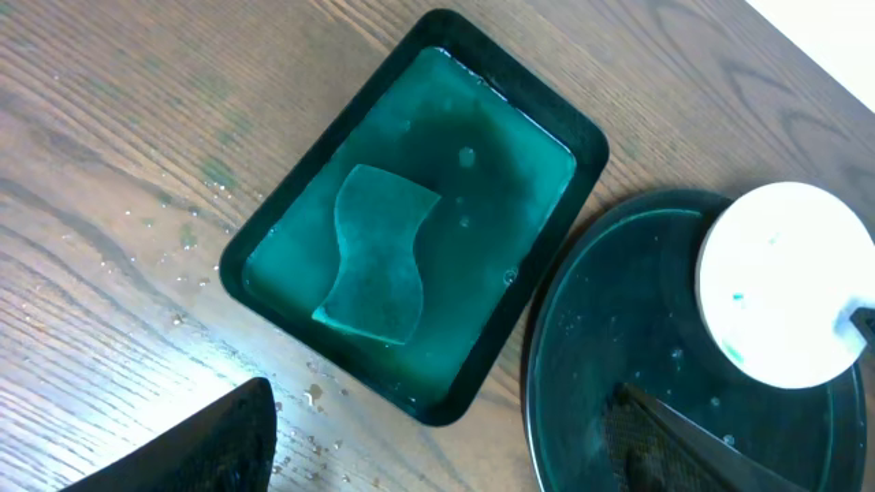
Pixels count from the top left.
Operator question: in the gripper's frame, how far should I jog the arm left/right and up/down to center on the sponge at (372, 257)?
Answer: The sideways and vertical offset from the gripper's axis to the sponge at (372, 257) is 50mm left and 81mm down.
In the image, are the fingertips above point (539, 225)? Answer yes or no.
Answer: No.
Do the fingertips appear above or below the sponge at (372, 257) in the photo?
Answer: In the photo, the fingertips are below the sponge at (372, 257).
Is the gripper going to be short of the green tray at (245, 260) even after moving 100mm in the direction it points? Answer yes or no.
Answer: yes
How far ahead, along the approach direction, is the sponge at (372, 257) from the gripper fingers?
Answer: The sponge at (372, 257): 222mm.
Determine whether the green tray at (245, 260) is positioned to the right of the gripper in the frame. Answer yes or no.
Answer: no
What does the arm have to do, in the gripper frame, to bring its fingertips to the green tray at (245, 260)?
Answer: Move the gripper 134mm left, 71mm down and 199mm forward.
